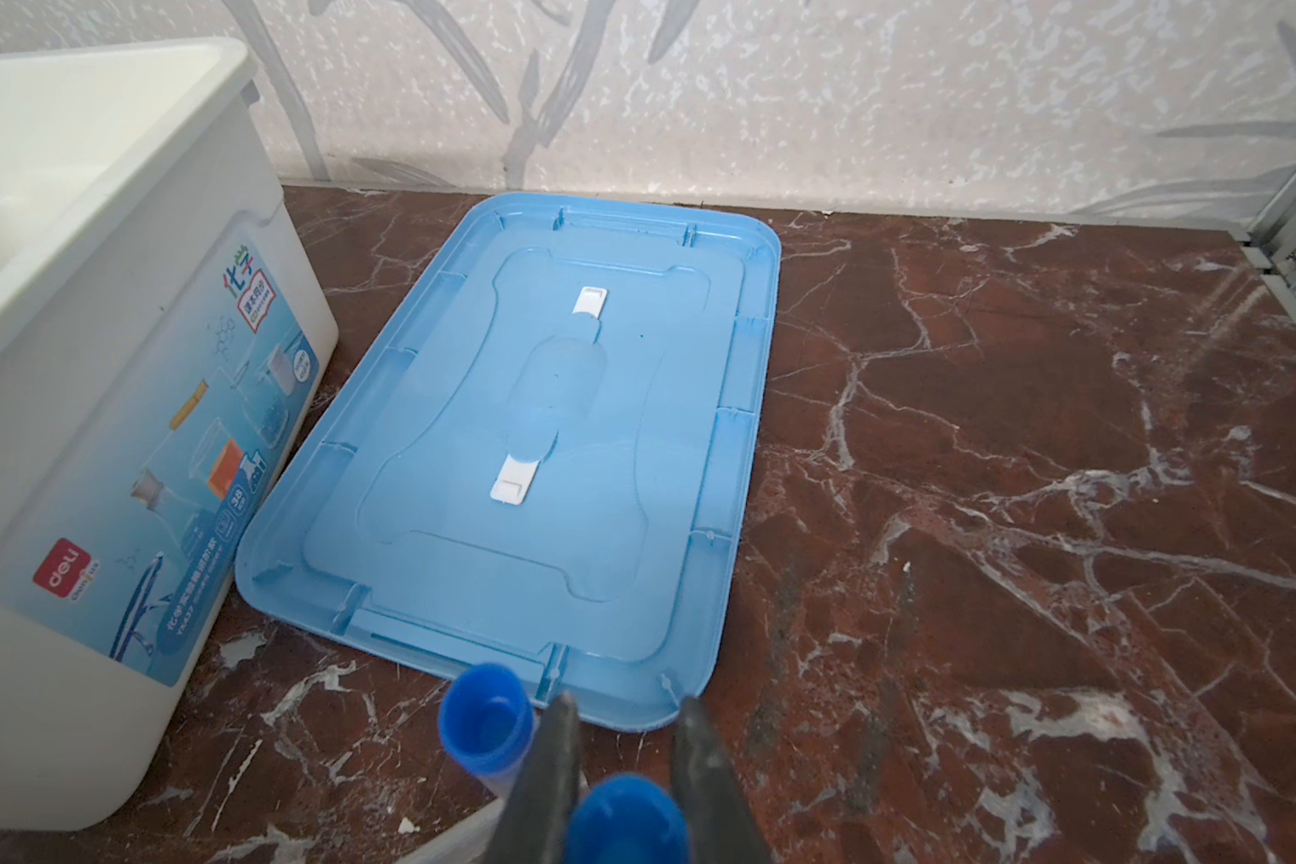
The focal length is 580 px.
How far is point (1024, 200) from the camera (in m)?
0.465
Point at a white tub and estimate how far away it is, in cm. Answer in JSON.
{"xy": [78, 330], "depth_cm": 20.3}
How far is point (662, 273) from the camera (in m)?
0.417
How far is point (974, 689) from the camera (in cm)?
24.6
